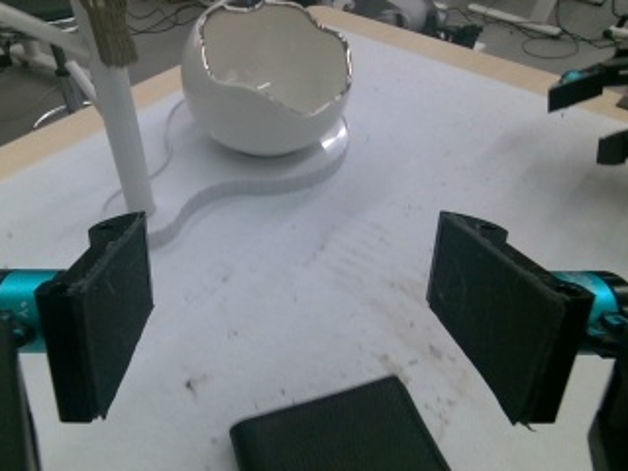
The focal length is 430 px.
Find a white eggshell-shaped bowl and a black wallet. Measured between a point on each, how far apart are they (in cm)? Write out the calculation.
White eggshell-shaped bowl: pixel (265, 63), depth ~ 37.8 cm
Black wallet: pixel (356, 430), depth ~ 20.4 cm
Offset across the image ~ 24.9 cm
Depth offset = 37.8 - 20.4 = 17.4 cm
Straight-line distance = sqrt(offset across the image**2 + depth offset**2) = sqrt(24.9**2 + 17.4**2) = 30.4 cm
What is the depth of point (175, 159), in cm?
35.3
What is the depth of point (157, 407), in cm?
22.7
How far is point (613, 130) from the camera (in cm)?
42.4
